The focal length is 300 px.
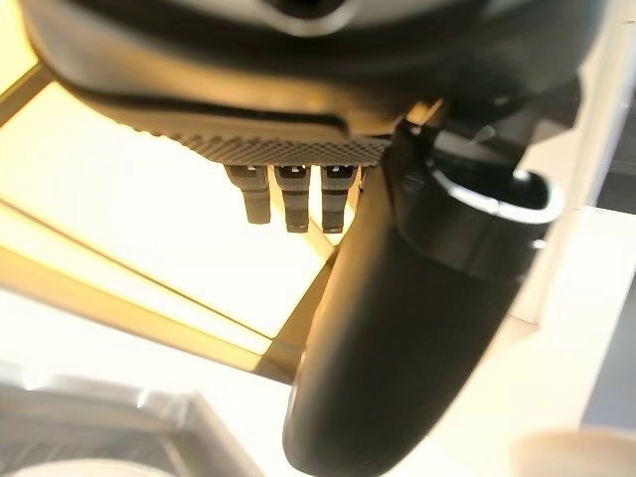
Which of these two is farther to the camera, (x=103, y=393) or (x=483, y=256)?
(x=103, y=393)

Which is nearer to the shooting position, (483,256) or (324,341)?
(483,256)

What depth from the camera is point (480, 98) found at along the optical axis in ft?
0.160

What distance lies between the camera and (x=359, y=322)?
6.8cm

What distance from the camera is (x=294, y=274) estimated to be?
73.3 centimetres

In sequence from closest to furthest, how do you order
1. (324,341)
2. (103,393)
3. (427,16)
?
1. (427,16)
2. (324,341)
3. (103,393)

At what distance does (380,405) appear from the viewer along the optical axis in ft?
0.245

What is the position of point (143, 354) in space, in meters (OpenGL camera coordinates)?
(-0.214, -0.116, -0.351)

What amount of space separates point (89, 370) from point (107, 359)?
0.024 metres

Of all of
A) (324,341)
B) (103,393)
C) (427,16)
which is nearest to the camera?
(427,16)

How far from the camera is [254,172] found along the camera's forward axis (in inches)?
4.73

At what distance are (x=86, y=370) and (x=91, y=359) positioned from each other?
0.53 inches

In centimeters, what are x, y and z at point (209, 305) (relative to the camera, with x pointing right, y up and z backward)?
(-22.4, -9.7, -56.4)

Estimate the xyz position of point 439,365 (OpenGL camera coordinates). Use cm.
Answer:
(2.4, -2.4, -6.6)

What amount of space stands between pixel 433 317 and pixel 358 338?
18 mm

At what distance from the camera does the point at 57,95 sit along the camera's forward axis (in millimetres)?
321

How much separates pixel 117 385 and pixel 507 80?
0.368 m

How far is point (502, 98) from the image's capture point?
0.049m

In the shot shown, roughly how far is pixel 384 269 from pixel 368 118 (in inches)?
1.14

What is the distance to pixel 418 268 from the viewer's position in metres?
0.059

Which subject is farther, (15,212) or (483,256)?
(15,212)

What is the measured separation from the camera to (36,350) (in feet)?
0.808

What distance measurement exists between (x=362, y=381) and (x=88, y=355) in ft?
1.056
